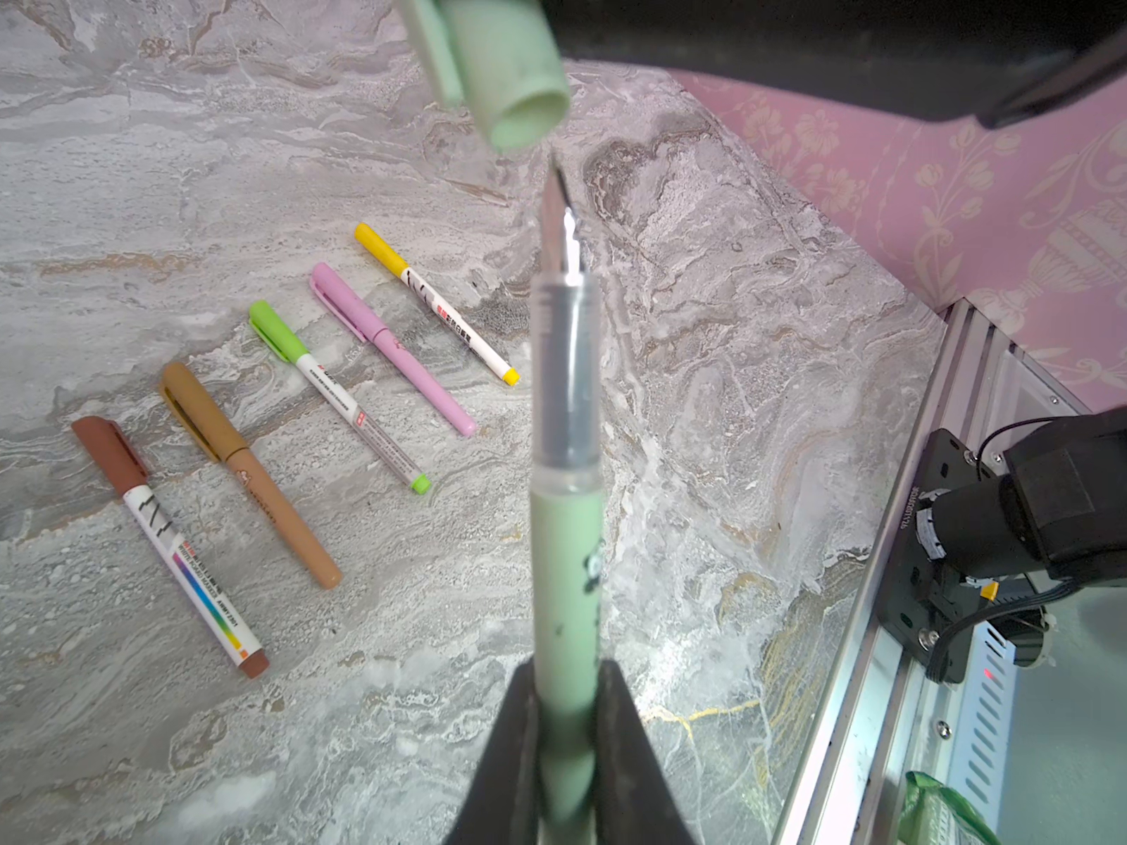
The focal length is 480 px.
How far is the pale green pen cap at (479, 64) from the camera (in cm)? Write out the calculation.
Actual span ≈ 1.6 cm
Edges: (432, 86), (552, 33)
Span in the image = sqrt((552 - 432)^2 + (86 - 33)^2) = 131 px
Depth = focal length * actual span / span in the image = 480 * 1.6 / 131 = 5.9 cm
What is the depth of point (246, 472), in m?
0.237
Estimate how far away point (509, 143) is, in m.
0.063
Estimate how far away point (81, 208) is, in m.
0.275
